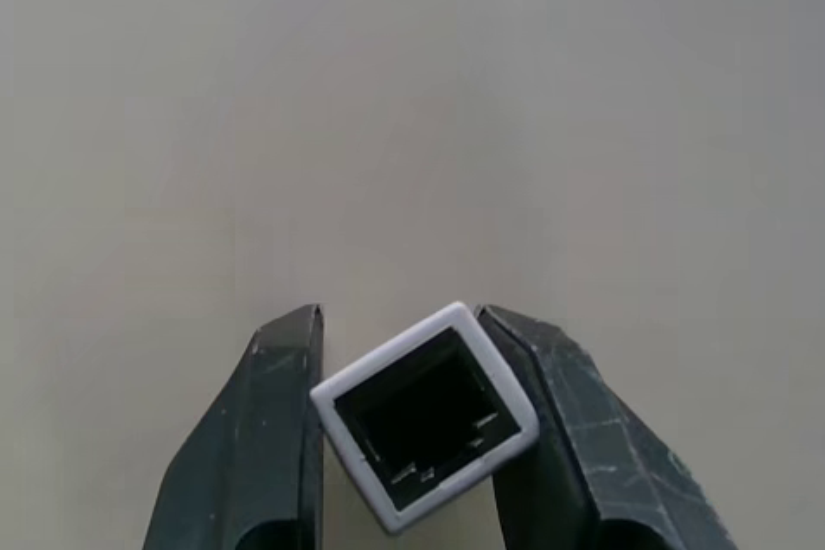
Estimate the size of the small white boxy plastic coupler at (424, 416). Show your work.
Physical size ≈ 2.1 cm
Opposite edges: (346, 466), (505, 365)
Apparent size = √((505 - 346)² + (466 - 365)²) = 188 px
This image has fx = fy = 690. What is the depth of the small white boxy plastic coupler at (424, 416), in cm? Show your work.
Depth = focal length × physical size / apparent size = 690 × 2.1 / 188 = 7.7 cm
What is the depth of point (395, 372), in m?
0.079
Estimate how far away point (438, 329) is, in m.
0.078
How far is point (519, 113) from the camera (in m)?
0.120
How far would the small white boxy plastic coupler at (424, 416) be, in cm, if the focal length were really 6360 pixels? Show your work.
Depth = focal length × physical size / apparent size = 6360 × 2.1 / 188 = 71.0 cm
